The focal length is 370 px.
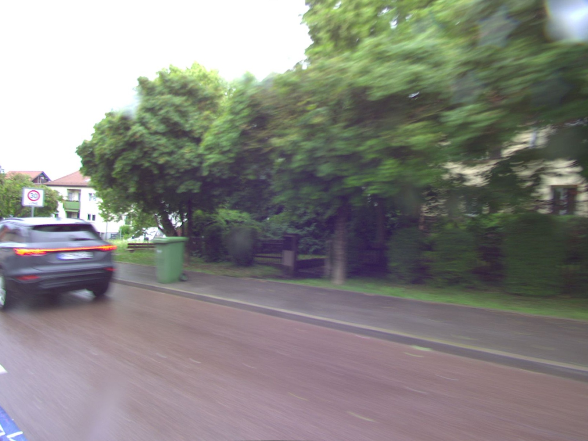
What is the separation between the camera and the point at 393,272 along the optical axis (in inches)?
445

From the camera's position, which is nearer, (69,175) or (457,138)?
(457,138)

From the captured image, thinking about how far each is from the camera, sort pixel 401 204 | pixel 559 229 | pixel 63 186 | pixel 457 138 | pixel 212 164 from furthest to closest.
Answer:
pixel 63 186 > pixel 401 204 > pixel 212 164 > pixel 559 229 > pixel 457 138

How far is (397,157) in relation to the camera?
748 centimetres

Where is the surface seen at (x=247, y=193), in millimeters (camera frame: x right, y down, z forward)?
(-1337, -758, 10455)

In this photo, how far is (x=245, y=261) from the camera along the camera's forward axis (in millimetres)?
13372

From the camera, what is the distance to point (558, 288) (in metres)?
7.87

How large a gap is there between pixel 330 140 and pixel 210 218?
10507 millimetres

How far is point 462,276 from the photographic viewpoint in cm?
865

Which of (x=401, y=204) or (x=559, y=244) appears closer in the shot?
(x=559, y=244)

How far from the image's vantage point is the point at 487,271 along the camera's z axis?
9.64 meters

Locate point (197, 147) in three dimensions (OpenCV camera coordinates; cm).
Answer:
(-255, -186, 953)

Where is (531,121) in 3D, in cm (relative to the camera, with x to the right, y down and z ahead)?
(308, -125, 493)

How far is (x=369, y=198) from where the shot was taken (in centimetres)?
779

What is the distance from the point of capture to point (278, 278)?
467 inches

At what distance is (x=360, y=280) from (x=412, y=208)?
3496mm

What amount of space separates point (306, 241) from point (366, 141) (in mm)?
9917

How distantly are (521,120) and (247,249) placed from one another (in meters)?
9.93

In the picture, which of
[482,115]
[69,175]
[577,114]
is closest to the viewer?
[577,114]

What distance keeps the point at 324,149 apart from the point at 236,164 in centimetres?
247

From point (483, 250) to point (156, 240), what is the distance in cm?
762

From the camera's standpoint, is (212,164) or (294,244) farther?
(294,244)

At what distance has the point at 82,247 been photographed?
19.0 feet
